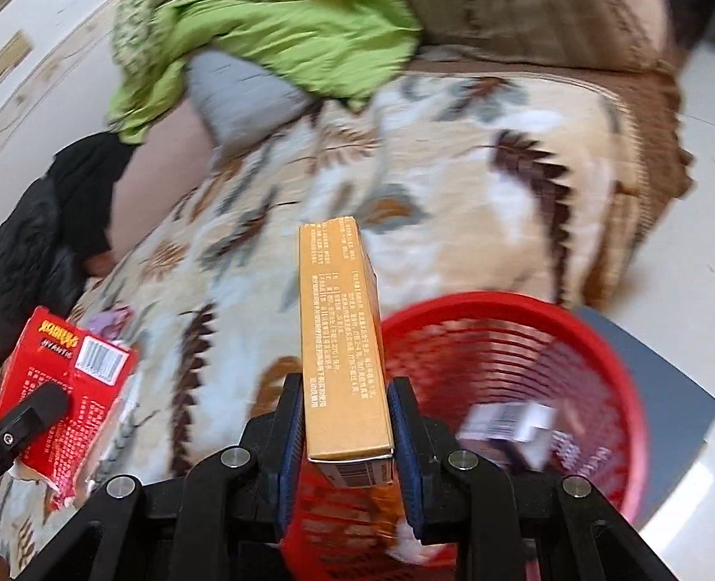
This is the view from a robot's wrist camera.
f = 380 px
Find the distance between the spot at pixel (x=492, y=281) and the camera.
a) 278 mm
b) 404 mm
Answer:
a
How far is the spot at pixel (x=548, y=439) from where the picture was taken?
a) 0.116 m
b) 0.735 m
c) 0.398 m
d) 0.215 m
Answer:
d
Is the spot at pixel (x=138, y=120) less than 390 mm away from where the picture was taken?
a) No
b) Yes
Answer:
a
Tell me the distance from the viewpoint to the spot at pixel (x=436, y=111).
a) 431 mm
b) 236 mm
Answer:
a
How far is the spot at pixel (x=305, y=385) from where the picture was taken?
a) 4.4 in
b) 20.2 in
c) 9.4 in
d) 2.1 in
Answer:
a
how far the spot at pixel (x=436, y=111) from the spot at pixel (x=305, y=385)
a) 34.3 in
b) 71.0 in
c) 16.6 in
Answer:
c
